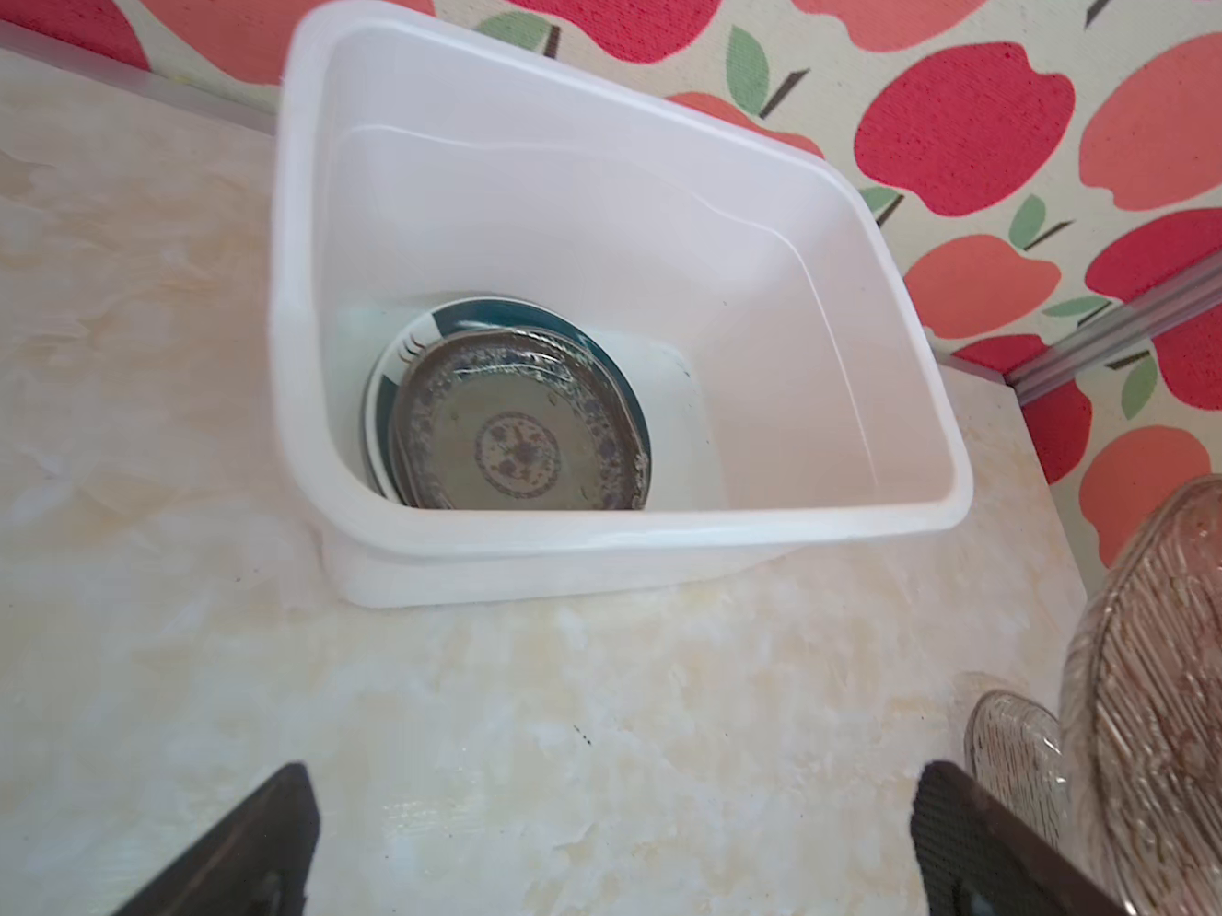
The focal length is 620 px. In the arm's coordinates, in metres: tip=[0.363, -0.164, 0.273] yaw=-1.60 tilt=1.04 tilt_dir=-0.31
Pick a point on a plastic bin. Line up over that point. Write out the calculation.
Plastic bin: pixel (475, 170)
Going straight down, the gripper lands at: (376, 806)
Gap right in the picture ≈ -0.015 m (measured parallel to the ground, though from here the point appears right of the landing spot)
Gap up in the picture ≈ 0.281 m
Picture right, in the arm's axes = (cos(yaw), sin(yaw)) = (cos(-1.60), sin(-1.60)) = (-0.029, -1.000)
Picture up, in the arm's axes = (-sin(yaw), cos(yaw)) = (1.000, -0.029)
Move = gap right · picture right + gap up · picture up = -0.015 · (-0.029, -1.000) + 0.281 · (1.000, -0.029) = (0.281, 0.007) m
Target = tip + move = (0.363, -0.164) + (0.281, 0.007) = (0.644, -0.157) m
Distance to move = √(0.281² + 0.007²) = 0.281 m
Already lined up (within 0.02 m)? 0.281 ≥ 0.02, so no
